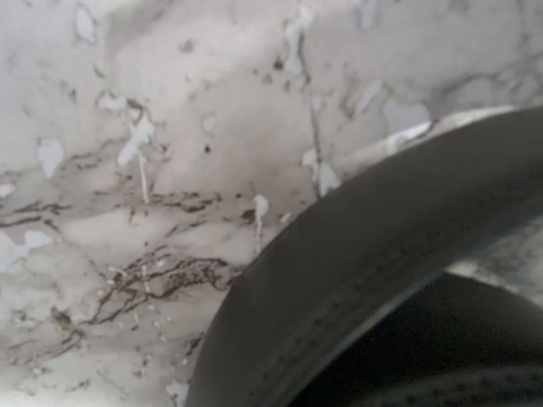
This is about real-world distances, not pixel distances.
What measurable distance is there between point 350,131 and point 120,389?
0.087m

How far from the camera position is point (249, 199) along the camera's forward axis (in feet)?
0.278

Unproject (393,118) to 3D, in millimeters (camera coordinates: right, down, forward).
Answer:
(25, -17, 88)

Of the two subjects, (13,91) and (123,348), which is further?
(123,348)

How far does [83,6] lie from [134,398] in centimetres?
9.2

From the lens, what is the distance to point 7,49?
0.065 meters

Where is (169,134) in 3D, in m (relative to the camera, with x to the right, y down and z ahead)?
(-0.023, -0.014, 0.077)

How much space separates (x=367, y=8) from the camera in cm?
8.0

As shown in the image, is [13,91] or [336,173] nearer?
[13,91]

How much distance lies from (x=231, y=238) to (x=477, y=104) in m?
0.060

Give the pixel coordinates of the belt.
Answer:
(393, 258)

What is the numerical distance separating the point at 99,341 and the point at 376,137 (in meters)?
0.083

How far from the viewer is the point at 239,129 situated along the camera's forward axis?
0.080m

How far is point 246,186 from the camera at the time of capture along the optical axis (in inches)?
3.30

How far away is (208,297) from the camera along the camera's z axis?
0.089 m

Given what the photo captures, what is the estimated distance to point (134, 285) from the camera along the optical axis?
83 millimetres

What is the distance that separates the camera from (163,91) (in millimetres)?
74
